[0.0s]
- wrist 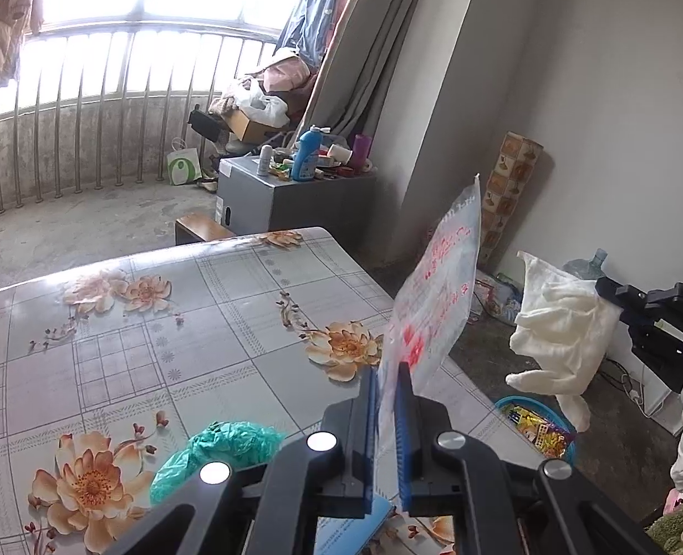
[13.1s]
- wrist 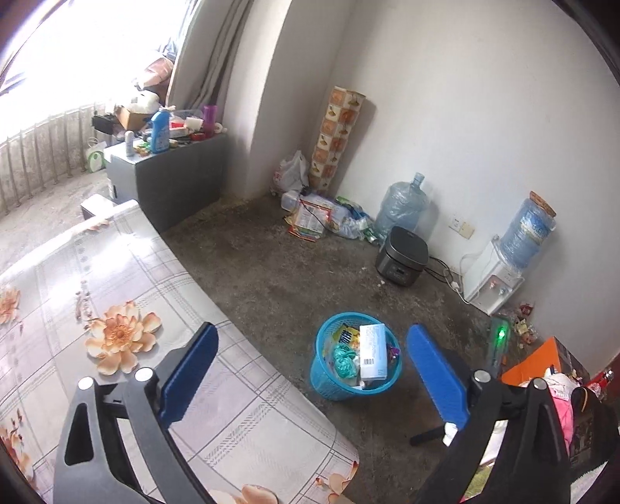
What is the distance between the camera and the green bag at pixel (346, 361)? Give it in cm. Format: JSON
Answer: {"value_cm": 57}
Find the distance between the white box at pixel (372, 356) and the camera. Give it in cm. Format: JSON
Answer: {"value_cm": 58}
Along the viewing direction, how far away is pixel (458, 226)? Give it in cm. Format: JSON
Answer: {"value_cm": 131}
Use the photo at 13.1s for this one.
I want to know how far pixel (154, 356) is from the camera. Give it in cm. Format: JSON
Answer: {"value_cm": 21}
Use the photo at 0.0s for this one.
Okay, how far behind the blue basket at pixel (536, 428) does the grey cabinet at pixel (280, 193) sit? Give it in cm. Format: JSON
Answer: {"value_cm": 42}
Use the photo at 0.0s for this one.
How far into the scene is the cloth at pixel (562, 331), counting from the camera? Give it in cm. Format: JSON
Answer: {"value_cm": 21}
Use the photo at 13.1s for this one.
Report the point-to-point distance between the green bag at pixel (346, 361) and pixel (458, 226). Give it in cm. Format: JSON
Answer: {"value_cm": 123}
